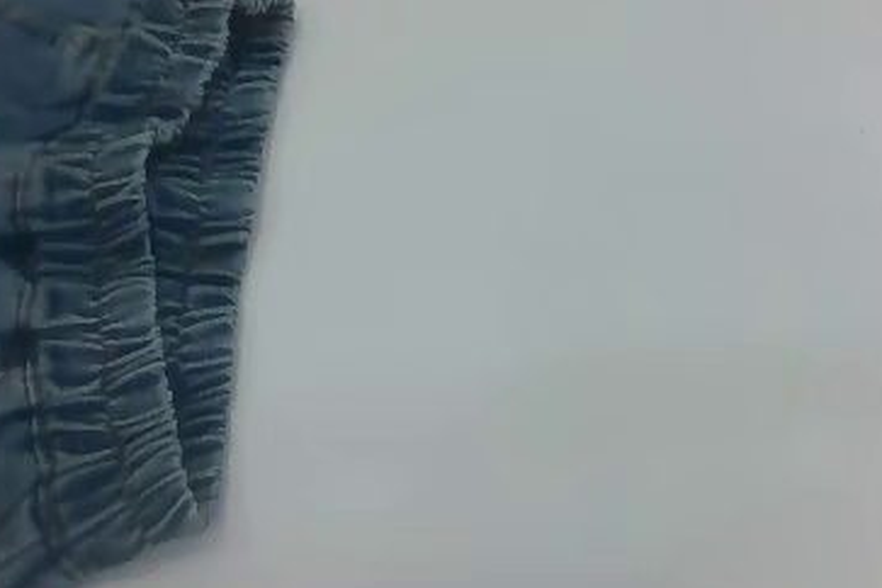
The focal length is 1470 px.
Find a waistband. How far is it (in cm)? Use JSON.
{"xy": [142, 297], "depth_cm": 46.4}
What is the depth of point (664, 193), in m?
0.497
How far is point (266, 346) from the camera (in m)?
0.469
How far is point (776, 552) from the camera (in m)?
0.425
